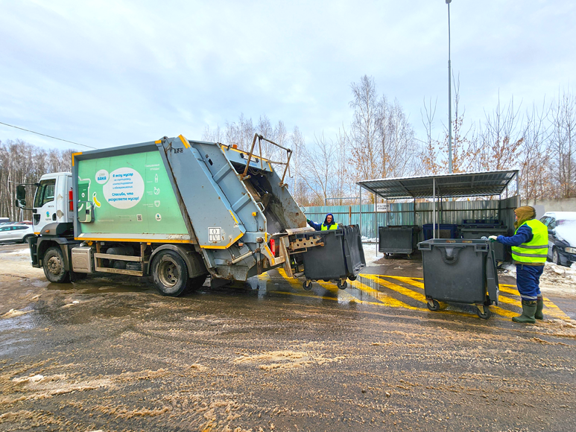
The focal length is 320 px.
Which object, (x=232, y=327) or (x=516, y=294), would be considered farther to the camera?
(x=516, y=294)

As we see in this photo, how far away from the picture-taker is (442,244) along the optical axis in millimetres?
4552

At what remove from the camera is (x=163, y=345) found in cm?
386

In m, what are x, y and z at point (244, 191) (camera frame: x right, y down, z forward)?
(-0.72, -0.41, 5.43)

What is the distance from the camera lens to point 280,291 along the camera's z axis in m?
6.45

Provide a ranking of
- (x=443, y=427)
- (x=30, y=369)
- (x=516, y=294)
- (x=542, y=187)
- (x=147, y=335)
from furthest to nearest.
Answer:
(x=542, y=187) → (x=516, y=294) → (x=147, y=335) → (x=30, y=369) → (x=443, y=427)

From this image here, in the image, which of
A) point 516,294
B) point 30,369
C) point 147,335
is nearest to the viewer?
point 30,369

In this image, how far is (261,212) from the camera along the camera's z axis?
527 cm

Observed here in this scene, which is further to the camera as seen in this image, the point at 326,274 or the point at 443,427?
the point at 326,274

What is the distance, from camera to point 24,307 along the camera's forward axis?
5.80 meters

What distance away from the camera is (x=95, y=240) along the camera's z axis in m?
7.03

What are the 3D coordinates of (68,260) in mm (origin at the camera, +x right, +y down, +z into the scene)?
(-4840, 999, 7376)

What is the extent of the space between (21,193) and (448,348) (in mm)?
9196

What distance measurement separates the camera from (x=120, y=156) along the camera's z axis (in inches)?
252

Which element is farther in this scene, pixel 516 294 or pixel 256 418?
pixel 516 294

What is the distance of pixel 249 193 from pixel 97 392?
3.43 m

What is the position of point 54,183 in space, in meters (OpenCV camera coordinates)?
(-5.31, -0.73, 7.65)

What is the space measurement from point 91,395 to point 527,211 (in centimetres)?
558

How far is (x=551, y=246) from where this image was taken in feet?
28.5

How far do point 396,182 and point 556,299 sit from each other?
701 centimetres

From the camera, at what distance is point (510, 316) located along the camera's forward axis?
4.48 metres

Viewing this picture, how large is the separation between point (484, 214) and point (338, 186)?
1077 cm

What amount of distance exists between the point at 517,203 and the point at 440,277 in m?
7.48
